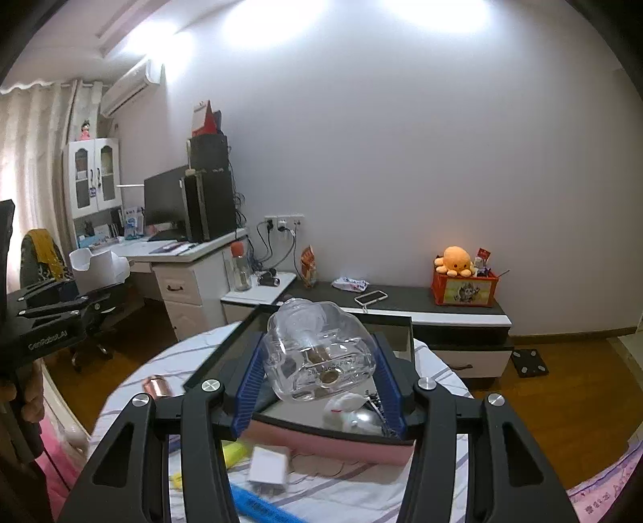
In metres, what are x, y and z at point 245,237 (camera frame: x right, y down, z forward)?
(-0.430, -0.233, 1.442)

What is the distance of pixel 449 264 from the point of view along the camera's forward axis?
3.408 feet

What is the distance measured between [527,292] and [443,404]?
5.355ft

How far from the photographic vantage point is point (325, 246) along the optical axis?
4.504 ft

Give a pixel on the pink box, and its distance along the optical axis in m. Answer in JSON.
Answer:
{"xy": [334, 442], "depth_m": 0.206}

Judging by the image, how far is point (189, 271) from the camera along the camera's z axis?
101.7cm

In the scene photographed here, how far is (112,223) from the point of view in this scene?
1747 millimetres

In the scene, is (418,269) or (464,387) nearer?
(464,387)

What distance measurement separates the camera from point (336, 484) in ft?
0.61

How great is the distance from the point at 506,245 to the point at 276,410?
140.2 centimetres

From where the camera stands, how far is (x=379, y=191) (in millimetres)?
1188

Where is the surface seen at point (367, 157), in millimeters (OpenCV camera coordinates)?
(256, -602, 1138)

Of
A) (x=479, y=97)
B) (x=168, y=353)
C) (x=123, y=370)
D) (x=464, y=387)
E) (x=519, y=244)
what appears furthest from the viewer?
(x=123, y=370)

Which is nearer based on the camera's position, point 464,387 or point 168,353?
point 464,387

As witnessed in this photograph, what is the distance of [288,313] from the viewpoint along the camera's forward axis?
0.410 ft

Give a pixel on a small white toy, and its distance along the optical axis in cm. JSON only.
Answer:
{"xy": [341, 408], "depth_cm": 23.8}

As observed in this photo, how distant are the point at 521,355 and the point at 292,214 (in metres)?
1.67

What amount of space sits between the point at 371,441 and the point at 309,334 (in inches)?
6.36

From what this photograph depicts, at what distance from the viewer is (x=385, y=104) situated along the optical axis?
1005 mm

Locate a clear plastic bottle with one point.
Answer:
(318, 354)

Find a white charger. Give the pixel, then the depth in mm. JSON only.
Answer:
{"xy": [267, 468], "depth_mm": 193}
